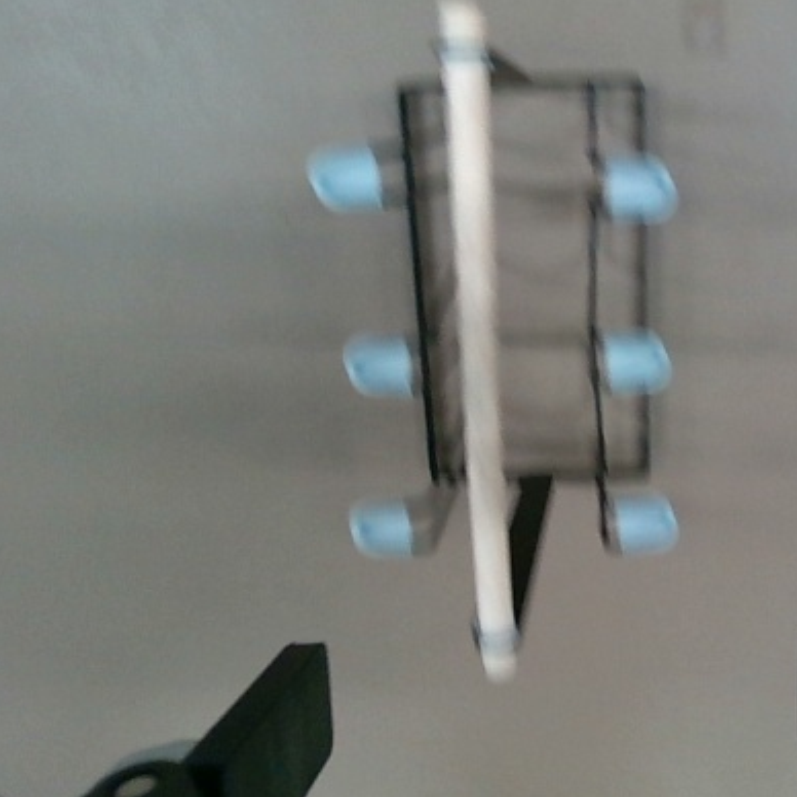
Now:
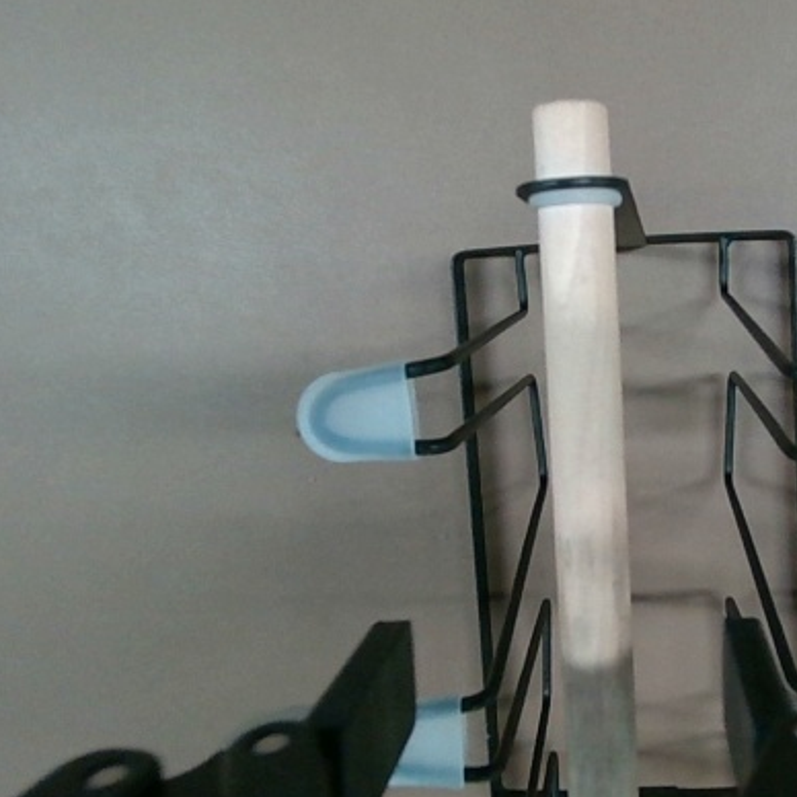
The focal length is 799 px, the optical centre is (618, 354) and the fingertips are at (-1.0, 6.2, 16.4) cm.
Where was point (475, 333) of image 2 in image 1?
[415, 145]
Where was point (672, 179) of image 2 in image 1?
[559, 34]
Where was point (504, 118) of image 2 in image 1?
out of view
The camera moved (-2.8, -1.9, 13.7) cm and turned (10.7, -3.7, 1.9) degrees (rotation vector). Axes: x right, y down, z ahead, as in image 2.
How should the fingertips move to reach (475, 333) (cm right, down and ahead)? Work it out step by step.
Match in image 1: (415, 145)
Lens distortion: small
With the camera's turn undone = (415, 145) rotated by (-10.7, 3.7, -1.9) degrees = (470, 306)
Disparity in y = 306 − 333 = -27 px
Pixels from centre = 306 − 354 = -48 px
Depth = (focal length × move down − pixels from centre × move ahead) / disparity = (799 × (-1.9) − (-48) × 13.7) / (-27) = (-1518.1 − (-657.6)) / (-27) = -860.5 / (-27) = 31.9 cm
Right of the camera = (x − centre x) × depth / focal length = (475 − 618) × 31.9 / 799 = -5.7 cm
Down from the camera = (y − centre y) × depth / focal length = (333 − 354) × 31.9 / 799 = -0.8 cm
From the fingertips = (right, down, depth) − fingertips = (-5.7, -0.8, 31.9) − (-1.0, 6.2, 16.4) = (-4.7, -7.0, 15.5) cm
Between the fingers? no
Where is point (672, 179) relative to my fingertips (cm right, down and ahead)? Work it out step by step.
Match in image 1: (559, 34)
Lens distortion: small
With the camera's turn undone = (559, 34) rotated by (-10.7, 3.7, -1.9) degrees = (605, 199)
Disparity in x = 605 − 672 = -67 px
Pixels from centre = 605 − 618 = -13 px
Depth = (focal length × move right − pixels from centre × move ahead) / disparity = (799 × (-2.8) − (-13) × 13.7) / (-67) = (-2237.2 − (-178.1)) / (-67) = -2059.1 / (-67) = 30.7 cm
Right of the camera = (x − centre x) × depth / focal length = (672 − 618) × 30.7 / 799 = 2.1 cm
Down from the camera = (y − centre y) × depth / focal length = (179 − 354) × 30.7 / 799 = -6.7 cm
From the fingertips = (right, down, depth) − fingertips = (2.1, -6.7, 30.7) − (-1.0, 6.2, 16.4) = (3.1, -12.9, 14.3) cm
Between the fingers? no
